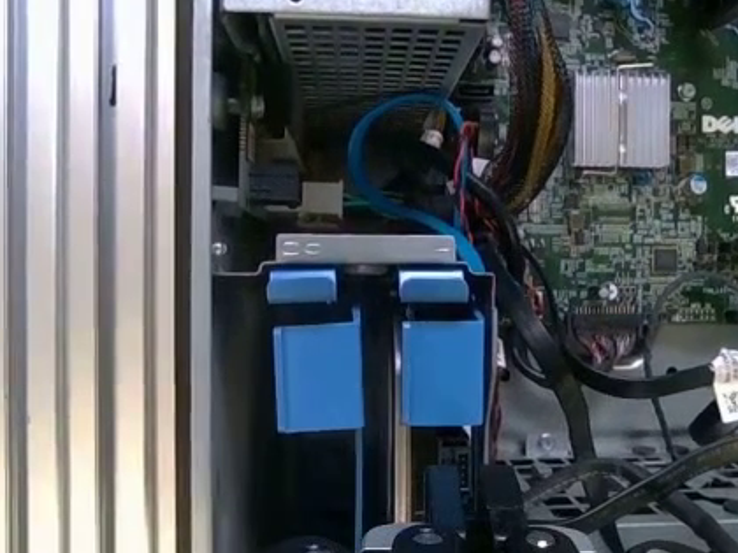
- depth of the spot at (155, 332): 0.325 m.
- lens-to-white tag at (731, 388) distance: 0.199 m.
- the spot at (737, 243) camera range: 0.306 m.
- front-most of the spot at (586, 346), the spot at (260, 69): The spot at (260, 69).
